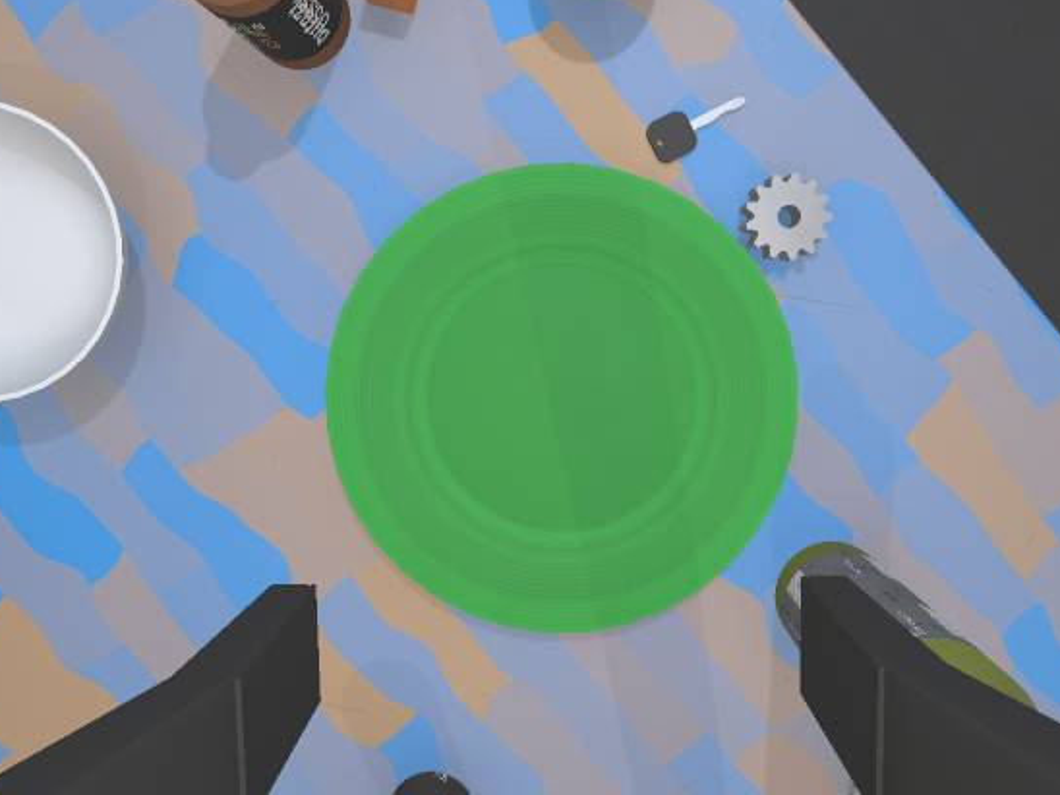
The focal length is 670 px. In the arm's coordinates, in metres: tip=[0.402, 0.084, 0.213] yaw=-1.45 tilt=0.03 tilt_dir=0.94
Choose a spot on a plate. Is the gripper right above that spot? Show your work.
Plate: pixel (561, 397)
Where the gripper would land: (566, 401)
Gap right in the picture ≈ -0.003 m
Gap up in the picture ≈ 0.002 m
Picture right, in the arm's axes = (cos(yaw), sin(yaw)) = (cos(-1.45), sin(-1.45)) = (0.121, -0.993)
Picture up, in the arm's axes = (-sin(yaw), cos(yaw)) = (0.993, 0.121)
Move = gap right × picture right + gap up × picture up = -0.003 × (0.121, -0.993) + 0.002 × (0.993, 0.121) = (0.002, 0.003) m
New position = tip + move = (0.402, 0.084) + (0.002, 0.003) = (0.404, 0.087) m
Distance to move = √(0.002² + 0.003²) = 0.004 m
Lined up (within 0.02 m)? 0.004 < 0.02, so yes
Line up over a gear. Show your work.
Gear: pixel (799, 211)
Where the gripper would land: (566, 401)
Gap right in the picture ≈ 0.131 m
Gap up in the picture ≈ 0.107 m
Picture right, in the arm's axes = (cos(yaw), sin(yaw)) = (cos(-1.45), sin(-1.45)) = (0.121, -0.993)
Picture up, in the arm's axes = (-sin(yaw), cos(yaw)) = (0.993, 0.121)
Move = gap right × picture right + gap up × picture up = 0.131 × (0.121, -0.993) + 0.107 × (0.993, 0.121) = (0.122, -0.117) m
New position = tip + move = (0.402, 0.084) + (0.122, -0.117) = (0.524, -0.033) m
Distance to move = √(0.122² + (-0.117)²) = 0.169 m
Lined up before the move (within 0.02 m)? 0.169 ≥ 0.02, so no
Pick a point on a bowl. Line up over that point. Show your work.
Bowl: pixel (20, 252)
Where the gripper would land: (566, 401)
Gap right in the picture ≈ -0.318 m
Gap up in the picture ≈ 0.090 m
Picture right, in the arm's axes = (cos(yaw), sin(yaw)) = (cos(-1.45), sin(-1.45)) = (0.121, -0.993)
Picture up, in the arm's axes = (-sin(yaw), cos(yaw)) = (0.993, 0.121)
Move = gap right × picture right + gap up × picture up = -0.318 × (0.121, -0.993) + 0.090 × (0.993, 0.121) = (0.051, 0.327) m
New position = tip + move = (0.402, 0.084) + (0.051, 0.327) = (0.453, 0.411) m
Distance to move = √(0.051² + 0.327²) = 0.331 m
Lined up before the move (within 0.02 m)? 0.331 ≥ 0.02, so no
